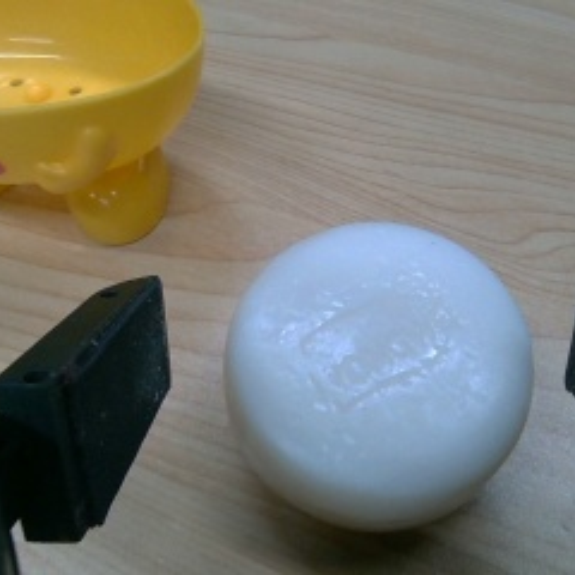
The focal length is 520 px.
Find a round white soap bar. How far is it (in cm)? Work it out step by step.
Position in the image: (379, 372)
Edge pixels: (226, 377), (530, 377)
Size in pixels = 530 - 226 = 304 px
Actual size ~ 6.0 cm
Distance from the camera = focal length * actual size / size in pixels = 520 * 6.0 / 304 = 10.3 cm
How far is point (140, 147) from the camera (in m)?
0.134
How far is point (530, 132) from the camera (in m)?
0.189
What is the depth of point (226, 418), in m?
0.133
